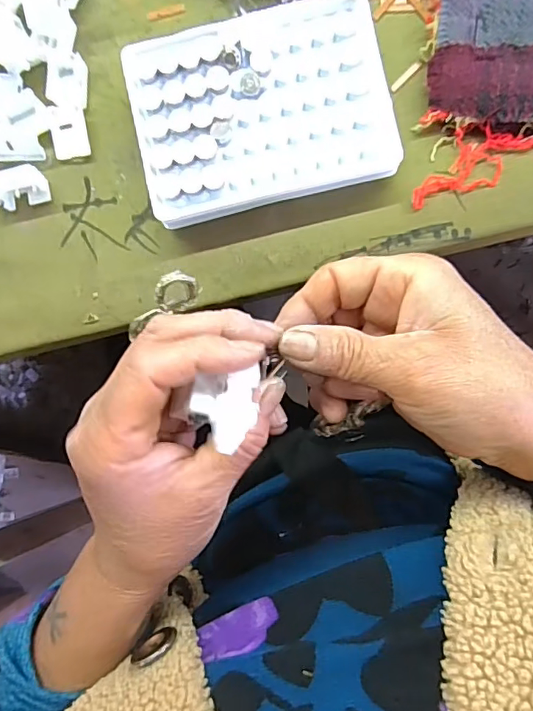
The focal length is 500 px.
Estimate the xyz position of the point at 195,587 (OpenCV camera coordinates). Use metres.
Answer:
(-0.048, 0.159, 0.335)

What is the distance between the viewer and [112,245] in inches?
11.56

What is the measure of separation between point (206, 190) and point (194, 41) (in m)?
0.08

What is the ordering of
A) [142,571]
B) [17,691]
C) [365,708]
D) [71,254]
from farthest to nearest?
1. [71,254]
2. [17,691]
3. [142,571]
4. [365,708]

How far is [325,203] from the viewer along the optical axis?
28.4 cm

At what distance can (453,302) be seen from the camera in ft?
0.64

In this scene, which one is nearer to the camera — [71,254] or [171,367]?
[171,367]

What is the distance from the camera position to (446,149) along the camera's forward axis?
0.912ft

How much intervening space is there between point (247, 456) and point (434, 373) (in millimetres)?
81

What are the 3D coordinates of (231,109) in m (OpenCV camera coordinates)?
(-0.017, -0.126, 0.270)

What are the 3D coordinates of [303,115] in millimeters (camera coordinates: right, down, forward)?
(20, -124, 269)

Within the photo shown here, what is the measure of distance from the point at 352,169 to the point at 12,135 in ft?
0.63

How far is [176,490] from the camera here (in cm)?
20.1

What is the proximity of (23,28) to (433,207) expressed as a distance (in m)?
0.24

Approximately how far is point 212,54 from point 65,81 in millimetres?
89

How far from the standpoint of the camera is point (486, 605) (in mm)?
175

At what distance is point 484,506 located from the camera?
0.22 meters

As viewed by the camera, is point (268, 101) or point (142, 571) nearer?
point (142, 571)

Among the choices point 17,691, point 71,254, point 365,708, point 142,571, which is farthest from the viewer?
point 71,254

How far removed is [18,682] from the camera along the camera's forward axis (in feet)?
0.80

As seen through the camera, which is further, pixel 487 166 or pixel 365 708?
pixel 487 166

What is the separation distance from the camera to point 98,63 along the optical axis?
30.3 centimetres

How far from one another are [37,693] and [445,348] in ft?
0.82
